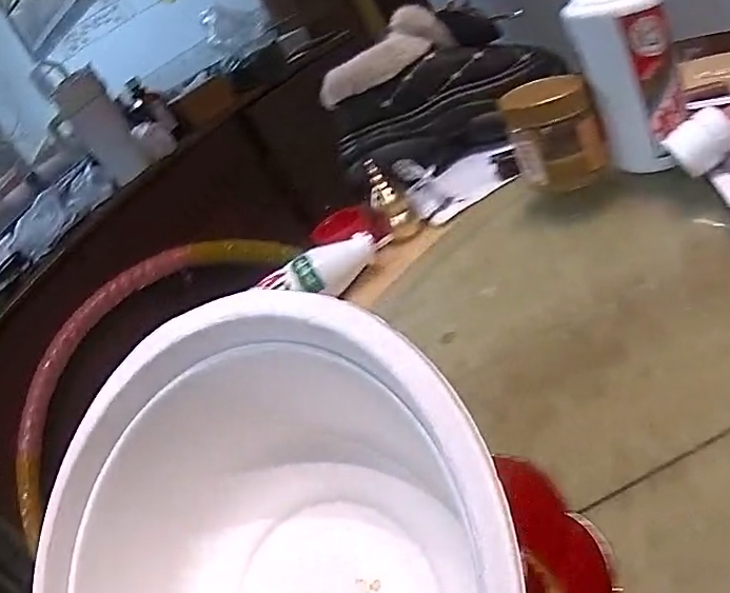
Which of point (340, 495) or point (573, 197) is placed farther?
point (573, 197)

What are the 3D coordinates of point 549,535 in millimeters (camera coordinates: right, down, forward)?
(66, 85, 216)

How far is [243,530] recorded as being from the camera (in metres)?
0.18

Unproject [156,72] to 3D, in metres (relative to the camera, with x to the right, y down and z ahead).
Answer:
(-0.478, -0.535, 1.378)

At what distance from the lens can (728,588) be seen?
0.23 meters

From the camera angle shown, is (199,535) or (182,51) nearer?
(199,535)

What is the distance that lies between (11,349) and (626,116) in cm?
104.7

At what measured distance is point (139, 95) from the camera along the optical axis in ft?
4.31

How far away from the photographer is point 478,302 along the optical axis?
1.587ft

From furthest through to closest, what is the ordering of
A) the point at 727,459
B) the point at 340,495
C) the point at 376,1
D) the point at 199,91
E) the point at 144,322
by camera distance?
1. the point at 376,1
2. the point at 199,91
3. the point at 144,322
4. the point at 727,459
5. the point at 340,495

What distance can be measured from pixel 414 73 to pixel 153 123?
2.648ft

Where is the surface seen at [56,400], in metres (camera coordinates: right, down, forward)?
(-0.565, 0.150, 1.084)

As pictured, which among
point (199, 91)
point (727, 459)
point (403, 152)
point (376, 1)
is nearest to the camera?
point (727, 459)

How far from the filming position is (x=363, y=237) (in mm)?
593

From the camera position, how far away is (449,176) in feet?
2.23

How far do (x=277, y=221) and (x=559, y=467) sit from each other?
119.5 cm

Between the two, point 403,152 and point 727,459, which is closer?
point 727,459

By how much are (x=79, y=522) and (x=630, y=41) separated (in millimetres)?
453

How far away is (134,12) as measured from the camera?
1330 millimetres

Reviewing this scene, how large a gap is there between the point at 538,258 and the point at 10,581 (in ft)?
3.80

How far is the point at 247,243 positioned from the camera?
1278mm

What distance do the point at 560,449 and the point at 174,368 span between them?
0.24m

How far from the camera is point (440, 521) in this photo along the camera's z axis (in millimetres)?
146
